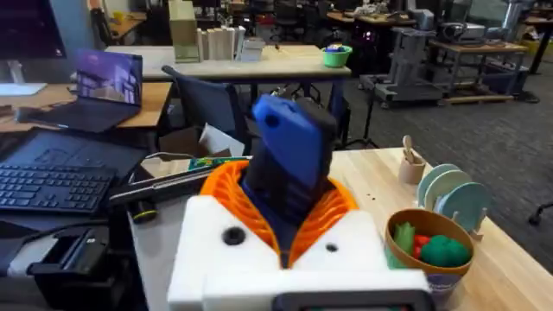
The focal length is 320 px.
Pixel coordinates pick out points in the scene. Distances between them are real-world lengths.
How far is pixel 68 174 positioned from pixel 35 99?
1011mm

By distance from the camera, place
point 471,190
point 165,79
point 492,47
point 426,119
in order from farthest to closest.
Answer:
point 492,47 → point 426,119 → point 165,79 → point 471,190

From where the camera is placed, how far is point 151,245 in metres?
0.293

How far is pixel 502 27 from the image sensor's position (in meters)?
4.221

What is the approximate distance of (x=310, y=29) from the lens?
5.312 meters

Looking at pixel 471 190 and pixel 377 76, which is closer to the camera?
pixel 471 190

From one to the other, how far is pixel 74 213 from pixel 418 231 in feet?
2.315

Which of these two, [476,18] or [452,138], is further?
[476,18]

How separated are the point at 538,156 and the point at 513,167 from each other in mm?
406

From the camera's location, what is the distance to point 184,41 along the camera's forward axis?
2.271 metres

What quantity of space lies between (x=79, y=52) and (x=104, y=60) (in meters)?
0.141

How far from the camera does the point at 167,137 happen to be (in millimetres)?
1202

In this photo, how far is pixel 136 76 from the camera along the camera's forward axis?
55.68 inches

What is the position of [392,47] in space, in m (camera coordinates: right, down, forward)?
(1.718, -1.572, 4.830)

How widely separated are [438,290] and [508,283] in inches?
6.87

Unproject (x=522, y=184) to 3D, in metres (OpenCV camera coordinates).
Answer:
(1.911, 0.268, 2.491)

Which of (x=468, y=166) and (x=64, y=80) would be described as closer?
(x=64, y=80)

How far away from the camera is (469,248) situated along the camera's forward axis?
508 mm

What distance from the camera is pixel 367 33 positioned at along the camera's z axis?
475.8 cm

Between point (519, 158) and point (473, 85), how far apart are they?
6.088ft

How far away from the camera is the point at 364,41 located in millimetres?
4821

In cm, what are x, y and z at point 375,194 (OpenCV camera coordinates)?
(23.6, 11.0, 78.6)

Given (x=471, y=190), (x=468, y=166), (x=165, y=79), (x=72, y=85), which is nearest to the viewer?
(x=471, y=190)
